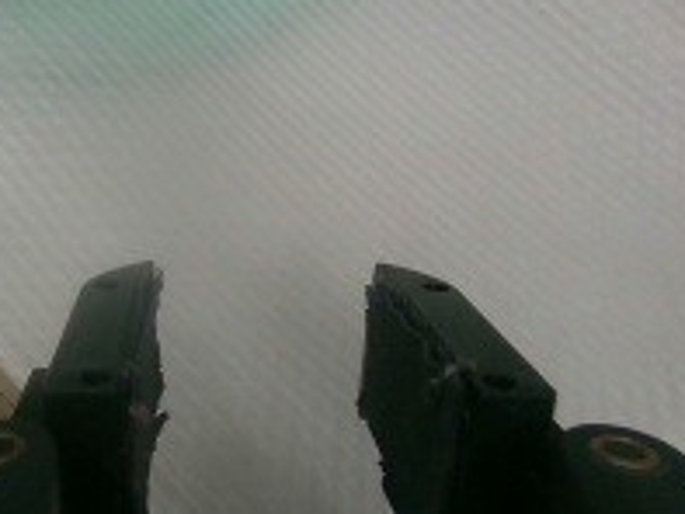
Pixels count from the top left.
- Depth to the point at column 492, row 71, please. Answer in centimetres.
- 19.4 cm
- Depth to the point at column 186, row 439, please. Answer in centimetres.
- 13.7 cm
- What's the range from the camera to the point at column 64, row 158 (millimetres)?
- 157 mm
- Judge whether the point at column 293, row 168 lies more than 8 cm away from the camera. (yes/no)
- yes
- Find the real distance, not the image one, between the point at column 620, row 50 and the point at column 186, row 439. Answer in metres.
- 0.142 m
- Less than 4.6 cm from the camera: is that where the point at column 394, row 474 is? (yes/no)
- no
